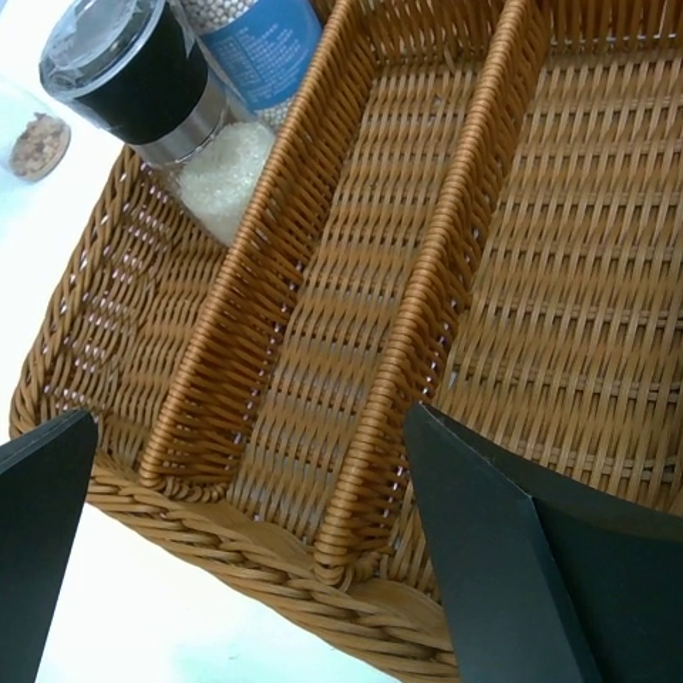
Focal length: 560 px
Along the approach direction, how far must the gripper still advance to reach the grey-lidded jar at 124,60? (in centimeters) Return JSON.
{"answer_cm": 12.5}
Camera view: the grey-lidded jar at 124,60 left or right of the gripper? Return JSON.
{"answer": "left"}
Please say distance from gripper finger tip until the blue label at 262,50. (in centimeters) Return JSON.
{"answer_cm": 18.5}
